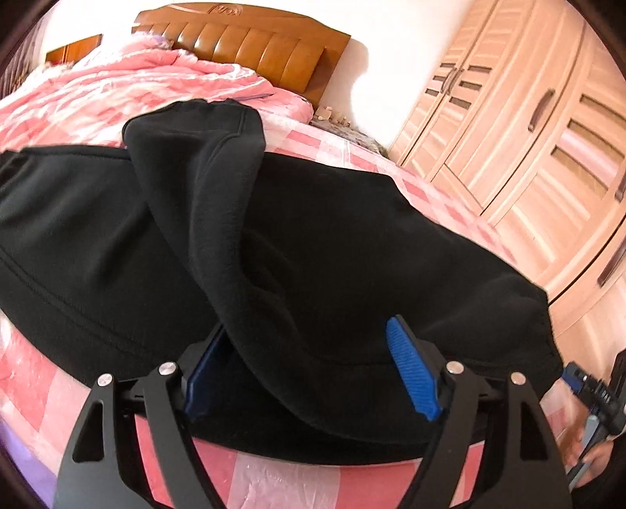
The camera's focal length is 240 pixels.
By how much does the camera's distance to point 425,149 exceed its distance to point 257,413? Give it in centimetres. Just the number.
104.2
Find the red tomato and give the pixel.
not visible
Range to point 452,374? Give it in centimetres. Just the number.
6.4
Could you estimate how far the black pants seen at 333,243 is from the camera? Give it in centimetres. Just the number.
20.4
